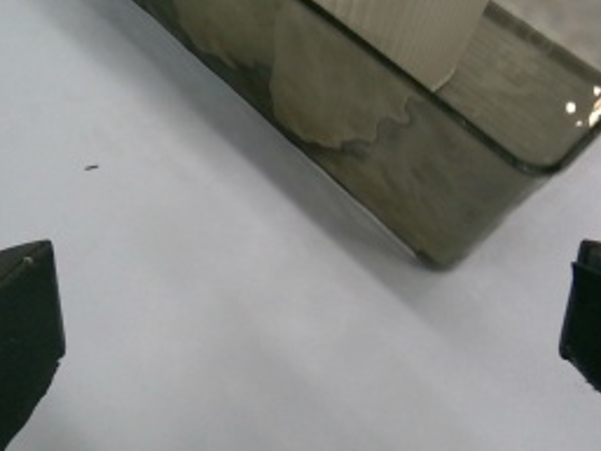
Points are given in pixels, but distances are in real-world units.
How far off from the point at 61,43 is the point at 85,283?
0.13 metres

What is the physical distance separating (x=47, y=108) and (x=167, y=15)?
0.238 ft

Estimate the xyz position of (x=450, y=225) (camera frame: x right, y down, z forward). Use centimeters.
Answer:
(5.1, 0.0, 17.8)

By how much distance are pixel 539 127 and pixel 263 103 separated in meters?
0.13

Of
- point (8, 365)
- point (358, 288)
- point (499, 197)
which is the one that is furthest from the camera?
point (358, 288)

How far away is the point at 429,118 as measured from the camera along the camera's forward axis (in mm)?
152

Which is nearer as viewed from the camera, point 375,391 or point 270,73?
point 375,391

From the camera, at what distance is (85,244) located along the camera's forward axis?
0.20 m

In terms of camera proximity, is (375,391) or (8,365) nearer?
(8,365)

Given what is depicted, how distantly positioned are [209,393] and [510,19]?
24.3 centimetres

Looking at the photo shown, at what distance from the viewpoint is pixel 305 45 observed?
17.5 cm

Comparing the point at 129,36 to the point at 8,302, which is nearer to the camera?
the point at 8,302

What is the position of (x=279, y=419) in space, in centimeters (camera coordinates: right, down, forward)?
(-0.8, 6.7, 17.6)

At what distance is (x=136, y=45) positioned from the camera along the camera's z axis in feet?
0.81

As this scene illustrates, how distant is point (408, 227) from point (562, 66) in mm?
138

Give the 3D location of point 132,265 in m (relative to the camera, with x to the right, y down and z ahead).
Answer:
(-0.067, 0.016, 0.196)

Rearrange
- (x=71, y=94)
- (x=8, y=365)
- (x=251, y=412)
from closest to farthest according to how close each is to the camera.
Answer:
1. (x=8, y=365)
2. (x=251, y=412)
3. (x=71, y=94)

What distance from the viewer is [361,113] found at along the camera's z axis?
175mm

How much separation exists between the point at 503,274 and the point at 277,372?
9.9 cm

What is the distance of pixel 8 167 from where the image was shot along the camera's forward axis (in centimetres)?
21.1

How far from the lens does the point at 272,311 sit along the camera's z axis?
0.19 metres

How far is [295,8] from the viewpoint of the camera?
166 mm

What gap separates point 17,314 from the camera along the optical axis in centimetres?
7.3
